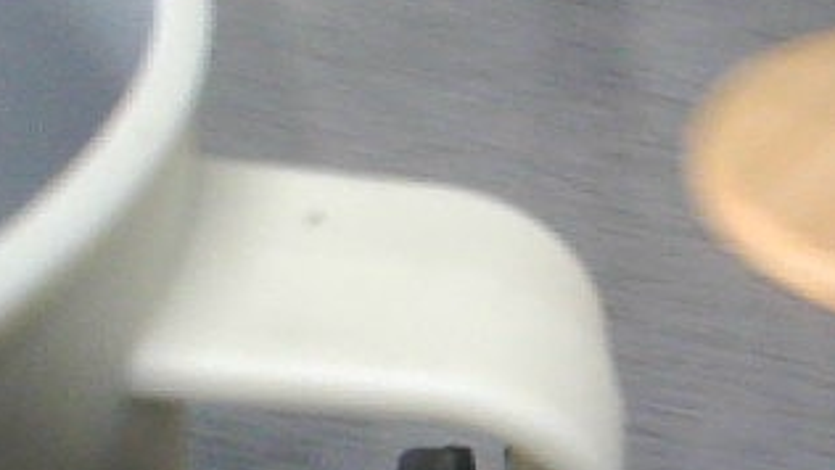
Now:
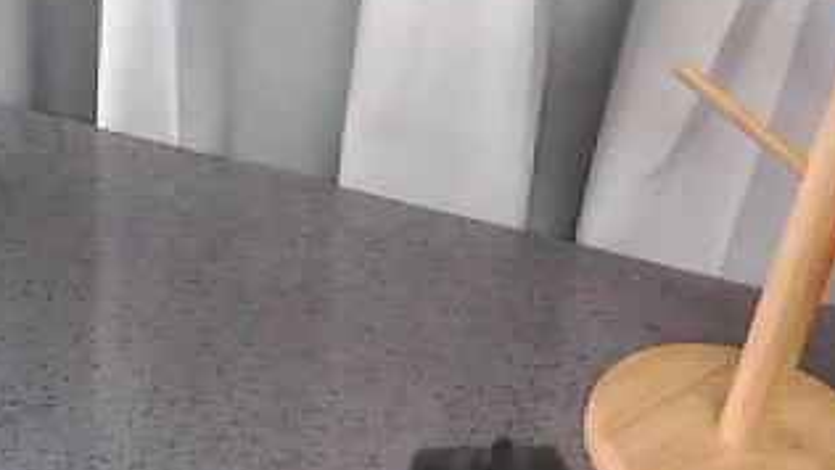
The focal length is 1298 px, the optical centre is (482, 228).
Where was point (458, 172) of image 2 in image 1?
out of view
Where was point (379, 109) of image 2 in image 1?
out of view
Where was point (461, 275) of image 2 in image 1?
[457, 36]
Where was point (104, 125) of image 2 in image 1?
out of view
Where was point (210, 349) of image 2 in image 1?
hidden
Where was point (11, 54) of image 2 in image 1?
out of view
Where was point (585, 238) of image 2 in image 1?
out of view
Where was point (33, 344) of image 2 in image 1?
out of view
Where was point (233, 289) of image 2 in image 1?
hidden
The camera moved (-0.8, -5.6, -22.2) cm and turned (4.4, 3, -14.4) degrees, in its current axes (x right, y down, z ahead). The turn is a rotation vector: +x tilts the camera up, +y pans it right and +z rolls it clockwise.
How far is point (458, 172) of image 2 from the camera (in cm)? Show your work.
In image 1: out of view, so can't triangulate
Estimated depth: about 69.3 cm
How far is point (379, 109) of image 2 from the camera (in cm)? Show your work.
In image 1: out of view, so can't triangulate
Estimated depth: about 69.1 cm
